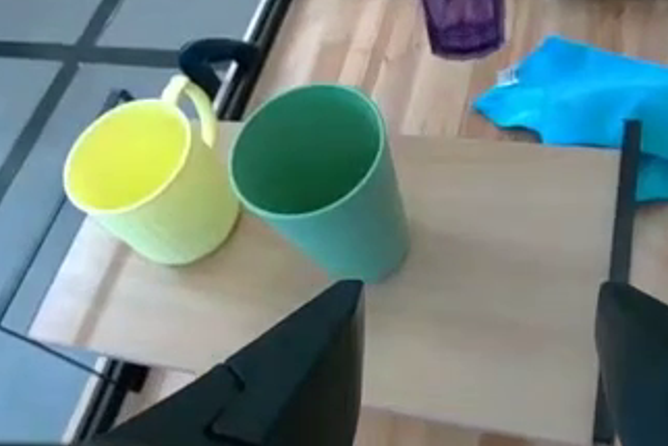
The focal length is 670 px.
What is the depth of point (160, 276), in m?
0.479
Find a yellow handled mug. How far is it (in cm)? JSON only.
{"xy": [144, 169], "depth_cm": 46.4}
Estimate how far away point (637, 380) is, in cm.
9.0
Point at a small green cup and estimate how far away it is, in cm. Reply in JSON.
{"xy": [310, 160], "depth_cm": 40.4}
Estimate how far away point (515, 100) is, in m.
0.666
